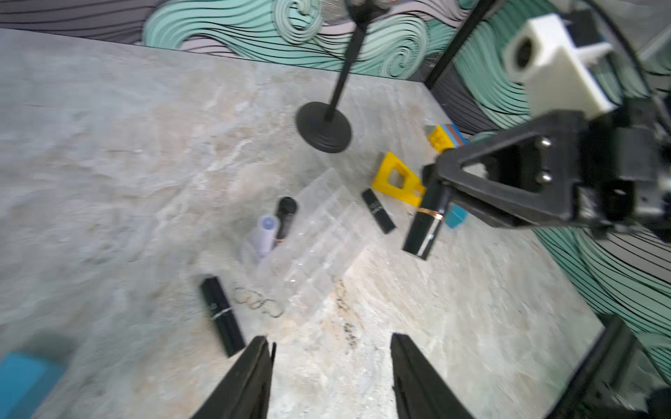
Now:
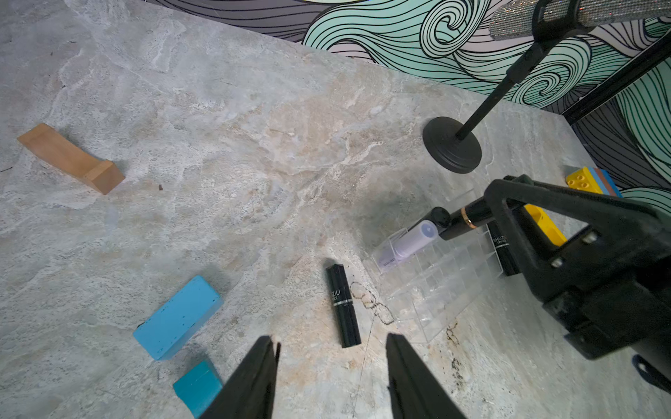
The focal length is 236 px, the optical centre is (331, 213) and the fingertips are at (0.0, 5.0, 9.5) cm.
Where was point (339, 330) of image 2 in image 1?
[223, 342]
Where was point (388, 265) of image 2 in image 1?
[262, 261]
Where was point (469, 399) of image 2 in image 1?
[363, 353]
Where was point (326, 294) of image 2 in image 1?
[206, 311]
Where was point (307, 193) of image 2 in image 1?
[168, 212]
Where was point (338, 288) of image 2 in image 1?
[213, 301]
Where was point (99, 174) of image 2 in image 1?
out of view
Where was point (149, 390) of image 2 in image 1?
out of view
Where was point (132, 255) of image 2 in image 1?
out of view
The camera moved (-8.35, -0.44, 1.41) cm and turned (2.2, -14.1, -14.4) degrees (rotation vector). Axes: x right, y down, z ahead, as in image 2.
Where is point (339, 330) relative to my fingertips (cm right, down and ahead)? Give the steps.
In image 1: (223, 342)
Lens distortion: small
Corrected for the turn = (223, 342) rotated by (-2.2, 14.1, 14.4) degrees = (259, 320)
Shift in x = 259 - 339 = -80 px
Pixels from centre = 259 - 331 = -72 px
Depth = (focal length · move right - pixels from centre · move ahead) / shift = (236 · (-8.35) - (-72) · 1.41) / (-80) = (-1970.6 - (-101.52)) / (-80) = -1869.08 / (-80) = 23.4 cm
Right of the camera ≈ 0.8 cm
Down from the camera ≈ 10.9 cm
From the fingertips = (right, down, depth) - fingertips = (0.8, 10.9, 23.4) - (0.0, 5.0, 9.5) = (0.8, 5.9, 13.9) cm
Would the fingertips close on that exact spot? no
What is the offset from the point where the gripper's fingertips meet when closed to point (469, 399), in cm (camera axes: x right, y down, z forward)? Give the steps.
In image 1: (363, 353)
Lens distortion: small
Corrected for the turn = (363, 353) rotated by (-2.2, 14.1, 14.4) degrees = (385, 384)
Shift in x = 385 - 469 = -84 px
Pixels from centre = 385 - 331 = 54 px
Depth = (focal length · move right - pixels from centre · move ahead) / shift = (236 · (-8.35) - 54 · 1.41) / (-84) = (-1970.6 - 76.14) / (-84) = -2046.74 / (-84) = 24.4 cm
Right of the camera ≈ 14.4 cm
Down from the camera ≈ 18.1 cm
From the fingertips = (right, down, depth) - fingertips = (14.4, 18.1, 24.4) - (0.0, 5.0, 9.5) = (14.4, 13.1, 14.9) cm
Would the fingertips close on that exact spot? no
